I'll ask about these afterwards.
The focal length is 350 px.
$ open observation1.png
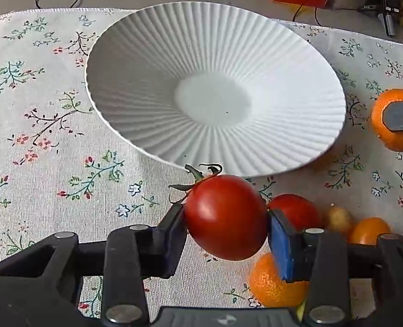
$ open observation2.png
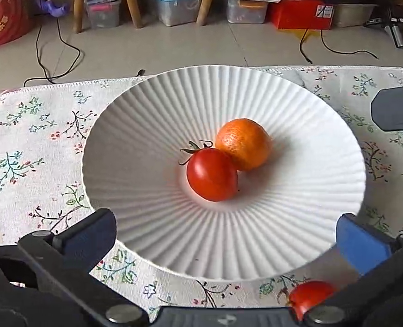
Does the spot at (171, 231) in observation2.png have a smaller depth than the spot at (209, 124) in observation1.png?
Yes
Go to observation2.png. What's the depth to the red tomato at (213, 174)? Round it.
0.24 meters
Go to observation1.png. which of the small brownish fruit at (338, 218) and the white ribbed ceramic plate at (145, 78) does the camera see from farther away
The white ribbed ceramic plate
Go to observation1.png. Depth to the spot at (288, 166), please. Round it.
0.21 meters
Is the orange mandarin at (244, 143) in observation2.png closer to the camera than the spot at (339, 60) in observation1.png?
Yes
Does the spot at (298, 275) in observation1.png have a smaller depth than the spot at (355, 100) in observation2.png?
Yes
